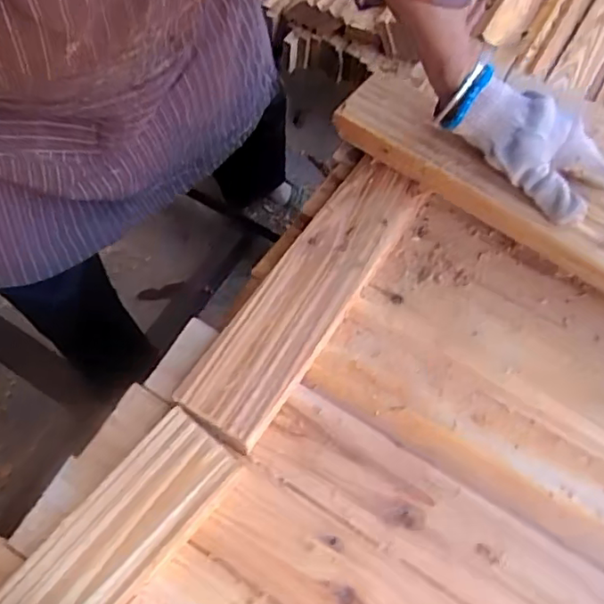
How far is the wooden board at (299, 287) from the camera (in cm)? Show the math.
Edge pixels: (399, 174), (207, 427)
Actual size: about 27.1 cm
Apparent size = sqrt((399 - 207)^2 + (427 - 174)^2) = 318 px
Focal length: about 610 px
Depth = focal length * actual size / apparent size = 610 * 27.1 / 318 = 52.0 cm
